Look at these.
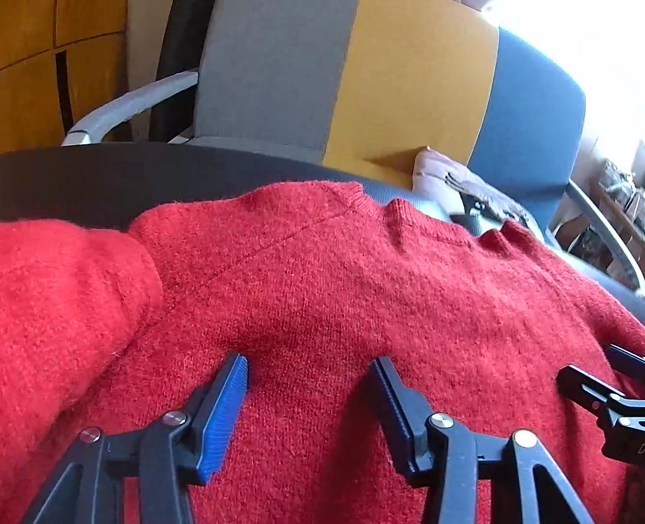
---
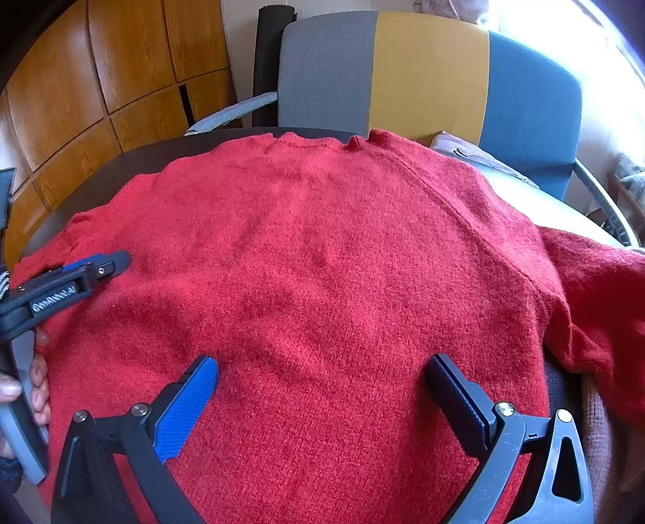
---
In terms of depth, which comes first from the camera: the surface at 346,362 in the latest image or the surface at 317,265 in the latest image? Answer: surface at 346,362 in the latest image
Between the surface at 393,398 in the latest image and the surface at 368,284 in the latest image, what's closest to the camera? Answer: surface at 393,398 in the latest image
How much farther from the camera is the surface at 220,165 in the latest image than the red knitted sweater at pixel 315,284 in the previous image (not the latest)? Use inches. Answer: 3.1
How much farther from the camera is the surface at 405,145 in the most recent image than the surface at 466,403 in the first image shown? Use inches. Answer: 4.7
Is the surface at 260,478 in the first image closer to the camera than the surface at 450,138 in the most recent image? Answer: Yes
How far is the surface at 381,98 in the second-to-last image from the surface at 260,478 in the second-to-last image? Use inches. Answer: 30.7
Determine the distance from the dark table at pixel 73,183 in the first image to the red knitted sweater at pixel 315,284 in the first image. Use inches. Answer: 9.6
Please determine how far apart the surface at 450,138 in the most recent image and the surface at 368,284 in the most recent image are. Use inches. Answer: 26.3
